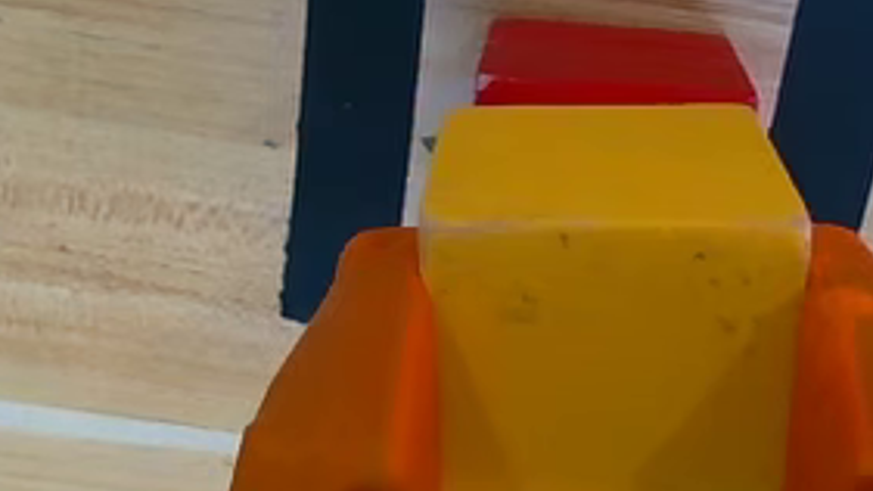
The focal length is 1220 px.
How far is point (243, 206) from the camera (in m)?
0.220
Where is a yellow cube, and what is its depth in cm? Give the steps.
Location: (613, 256)
Edges: (439, 329), (793, 329)
Size in the image = 793 - 439 = 354 px
Actual size: about 3.8 cm
Distance from the camera = focal length * actual size / size in the image = 1220 * 3.8 / 354 = 13.1 cm
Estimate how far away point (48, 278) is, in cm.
22.6
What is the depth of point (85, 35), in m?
0.210
